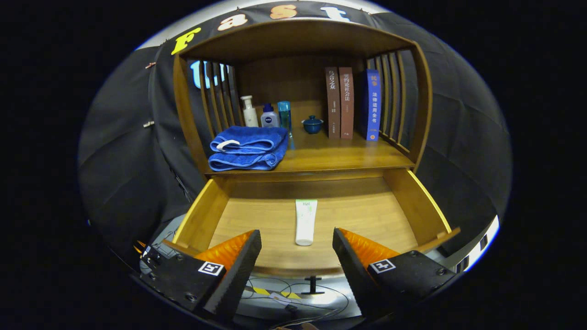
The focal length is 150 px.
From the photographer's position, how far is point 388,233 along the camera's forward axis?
10.43 inches

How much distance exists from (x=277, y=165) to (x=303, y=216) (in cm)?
14.8

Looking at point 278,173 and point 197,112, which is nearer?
point 278,173

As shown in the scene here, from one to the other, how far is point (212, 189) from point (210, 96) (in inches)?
12.44

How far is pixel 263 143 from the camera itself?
0.333 metres

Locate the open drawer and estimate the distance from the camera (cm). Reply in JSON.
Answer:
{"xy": [415, 201], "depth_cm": 25.8}

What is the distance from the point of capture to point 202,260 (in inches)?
2.45

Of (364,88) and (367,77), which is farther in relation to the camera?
(364,88)

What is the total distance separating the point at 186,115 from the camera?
24.4 cm

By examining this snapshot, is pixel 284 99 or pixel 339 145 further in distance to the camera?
pixel 284 99

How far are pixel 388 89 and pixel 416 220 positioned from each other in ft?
1.451

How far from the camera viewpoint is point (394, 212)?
1.019 ft

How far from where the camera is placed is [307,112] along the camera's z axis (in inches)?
22.15

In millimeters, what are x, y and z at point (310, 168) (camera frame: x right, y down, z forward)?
(29, -7, 318)

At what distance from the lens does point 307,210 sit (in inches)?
13.78

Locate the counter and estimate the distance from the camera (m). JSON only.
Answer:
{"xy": [339, 156], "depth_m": 0.359}

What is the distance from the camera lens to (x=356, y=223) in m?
0.306

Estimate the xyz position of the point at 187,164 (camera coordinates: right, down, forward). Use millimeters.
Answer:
(-940, -68, 1042)

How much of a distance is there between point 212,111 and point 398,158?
1.792ft
